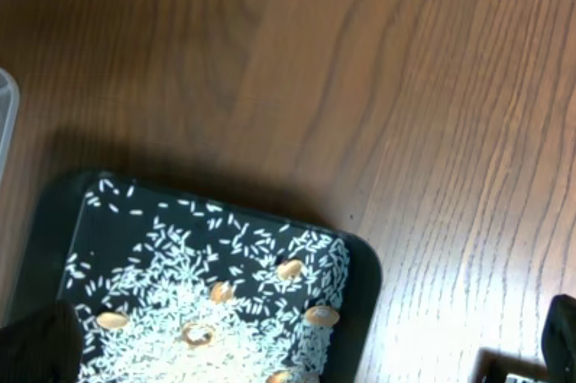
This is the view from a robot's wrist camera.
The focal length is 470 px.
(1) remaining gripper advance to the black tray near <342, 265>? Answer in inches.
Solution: Approx. 7 in.
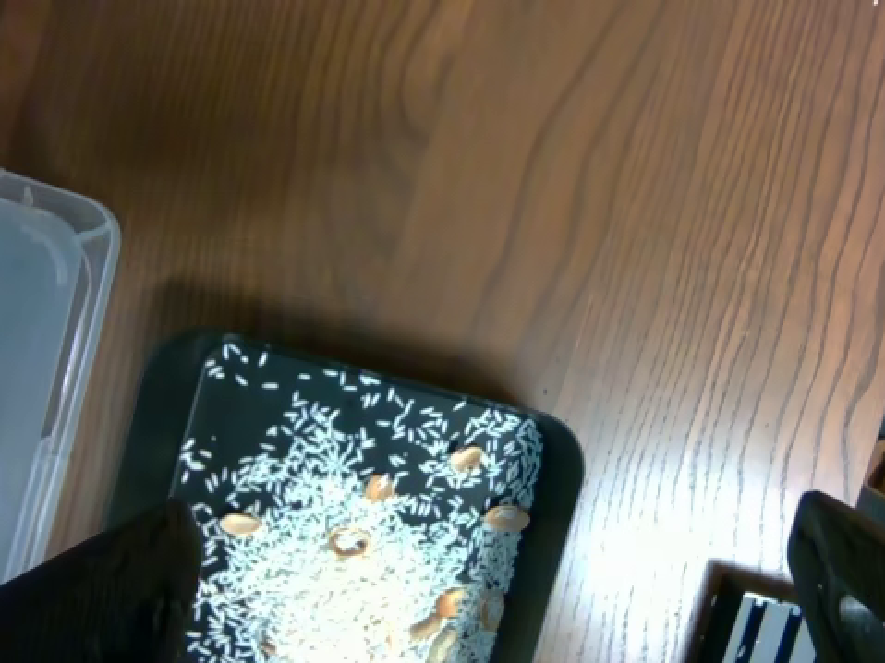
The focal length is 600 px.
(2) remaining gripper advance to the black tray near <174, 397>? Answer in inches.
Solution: Approx. 7 in.
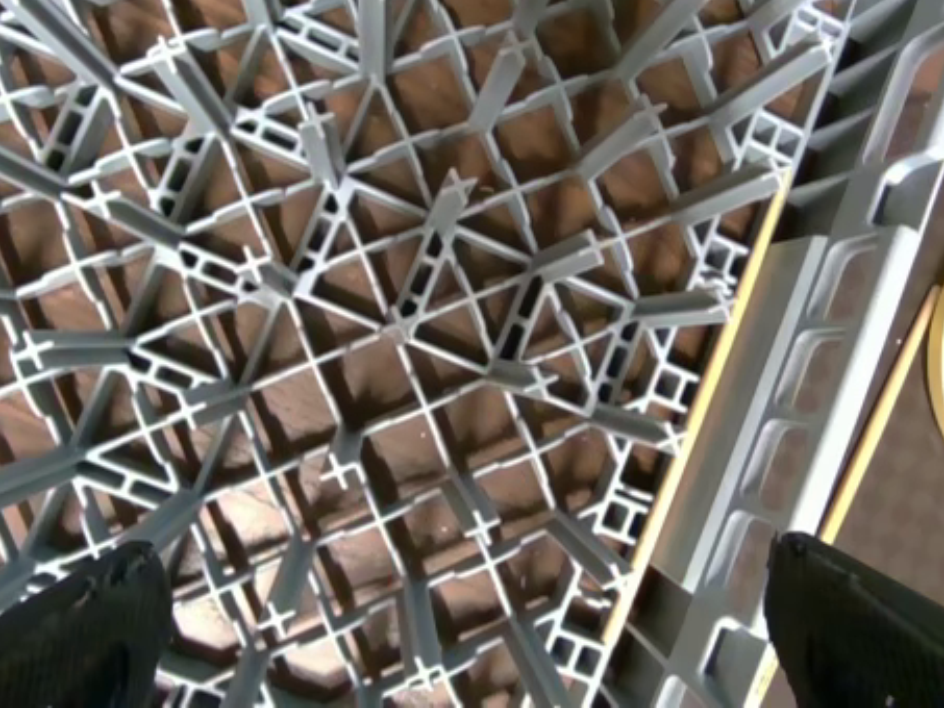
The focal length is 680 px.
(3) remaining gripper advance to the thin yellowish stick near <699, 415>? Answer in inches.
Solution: Approx. 8 in.
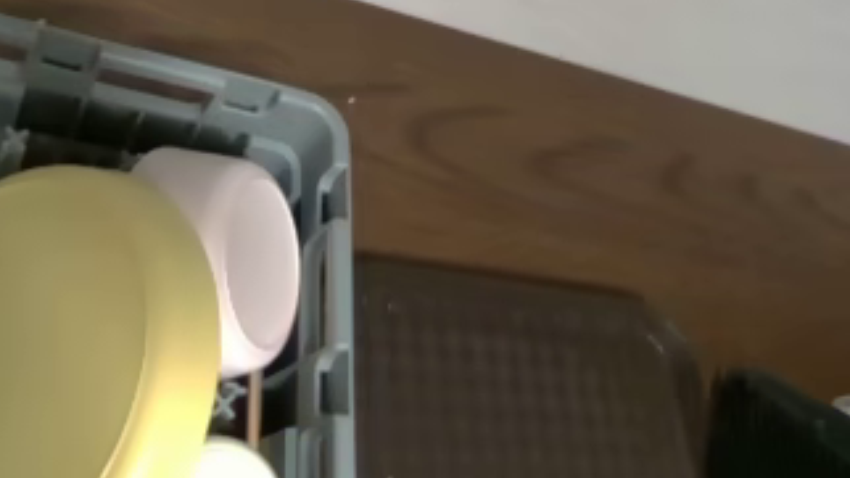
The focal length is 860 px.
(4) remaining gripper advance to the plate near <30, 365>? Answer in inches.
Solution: Approx. 7 in.
